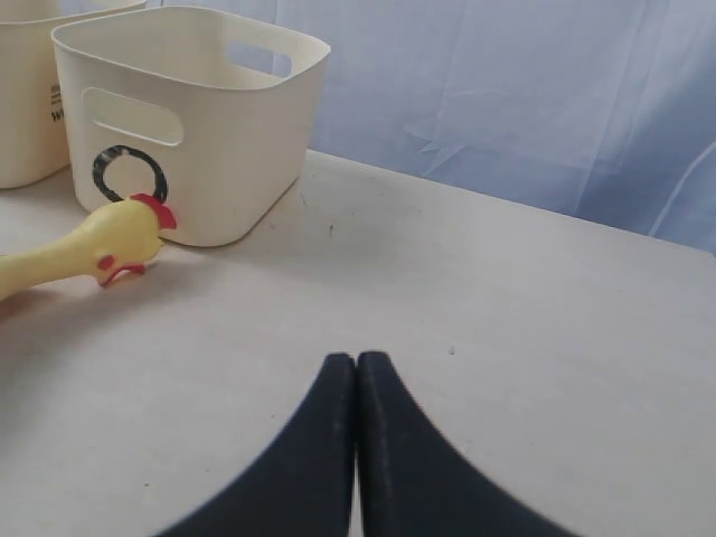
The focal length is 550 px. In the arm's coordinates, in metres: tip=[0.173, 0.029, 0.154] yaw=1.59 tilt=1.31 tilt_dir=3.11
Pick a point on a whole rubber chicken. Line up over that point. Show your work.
Whole rubber chicken: pixel (115, 239)
Going straight down, the gripper lands: below the picture
Gap right in the picture ≈ -0.136 m
Gap up in the picture ≈ 0.234 m
Picture right, in the arm's axes = (cos(yaw), sin(yaw)) = (cos(1.59), sin(1.59)) = (-0.019, 1.000)
Picture up, in the arm's axes = (-sin(yaw), cos(yaw)) = (-1.000, -0.019)
Move = gap right × picture right + gap up × picture up = -0.136 × (-0.019, 1.000) + 0.234 × (-1.000, -0.019) = (-0.231, -0.140) m
Goal = tip + move = (0.173, 0.029) + (-0.231, -0.140) = (-0.058, -0.111) m
Length of the move = √((-0.231)² + (-0.140)²) = 0.270 m
Lined up to begin with (within 0.02 m)? 0.270 ≥ 0.02, so no
